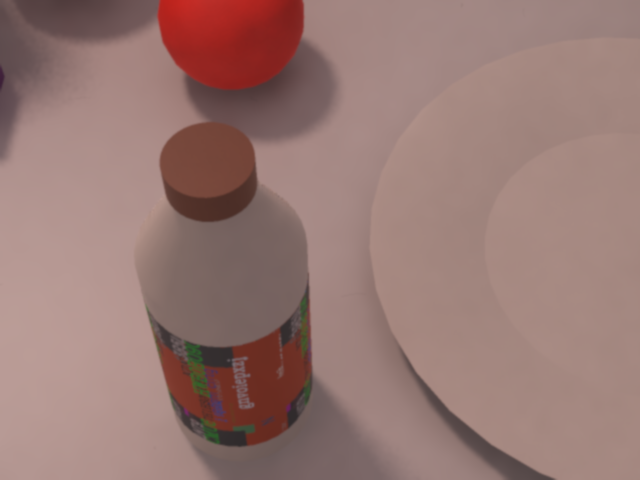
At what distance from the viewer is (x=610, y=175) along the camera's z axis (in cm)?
55.9

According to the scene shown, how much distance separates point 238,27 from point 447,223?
5.30 inches

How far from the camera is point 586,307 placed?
51.8 cm

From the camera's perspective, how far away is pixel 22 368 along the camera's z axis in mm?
509

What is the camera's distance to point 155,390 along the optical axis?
1.648 feet

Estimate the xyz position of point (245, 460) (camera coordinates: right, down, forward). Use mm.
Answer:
(-31, 92, 483)

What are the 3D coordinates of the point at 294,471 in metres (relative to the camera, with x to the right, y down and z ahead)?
(-0.011, 0.096, 0.481)

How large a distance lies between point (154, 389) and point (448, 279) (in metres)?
0.139

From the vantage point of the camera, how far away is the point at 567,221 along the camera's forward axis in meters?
0.544

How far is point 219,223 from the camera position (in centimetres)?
37.0

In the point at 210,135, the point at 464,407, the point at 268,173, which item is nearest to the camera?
the point at 210,135

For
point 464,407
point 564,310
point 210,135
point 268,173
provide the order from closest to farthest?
point 210,135, point 464,407, point 564,310, point 268,173

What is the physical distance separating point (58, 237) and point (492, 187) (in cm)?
20.7

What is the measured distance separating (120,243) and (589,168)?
228 millimetres

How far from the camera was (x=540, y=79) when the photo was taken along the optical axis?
1.910 feet

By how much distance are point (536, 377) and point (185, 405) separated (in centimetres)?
15.0

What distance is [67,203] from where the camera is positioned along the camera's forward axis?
0.559 m

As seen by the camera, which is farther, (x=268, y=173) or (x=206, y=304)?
(x=268, y=173)

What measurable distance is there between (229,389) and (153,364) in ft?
0.296

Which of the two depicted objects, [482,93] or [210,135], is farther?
[482,93]

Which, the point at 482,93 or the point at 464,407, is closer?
the point at 464,407

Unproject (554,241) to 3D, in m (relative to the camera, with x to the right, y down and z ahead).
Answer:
(0.109, 0.001, 0.538)

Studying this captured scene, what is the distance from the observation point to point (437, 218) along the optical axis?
0.538 metres
